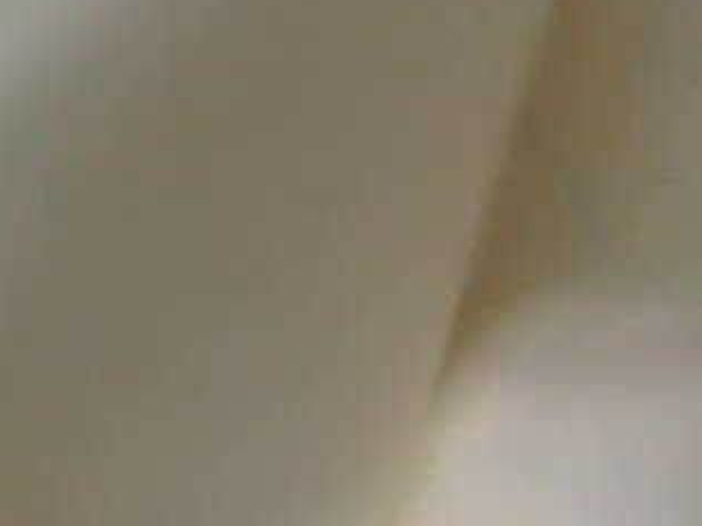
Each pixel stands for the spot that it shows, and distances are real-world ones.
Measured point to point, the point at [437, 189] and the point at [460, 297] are 1.7 centimeters apart.
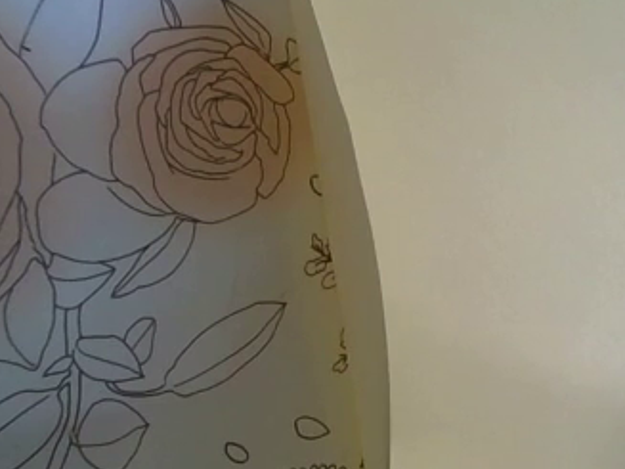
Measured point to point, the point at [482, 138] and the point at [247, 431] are 5.4 centimeters apart.
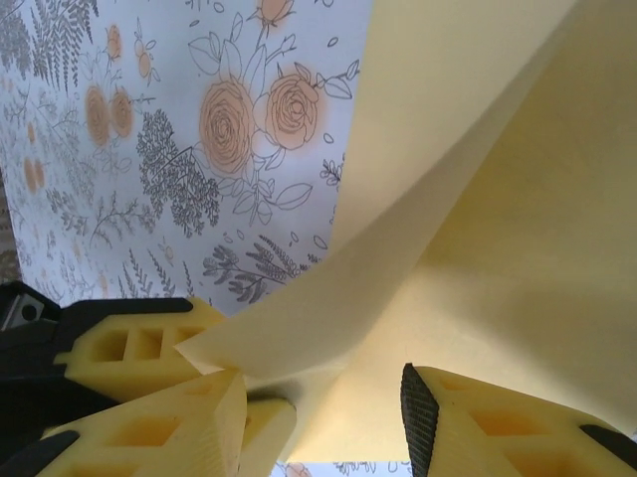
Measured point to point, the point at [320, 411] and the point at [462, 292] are 8.5 centimeters apart.
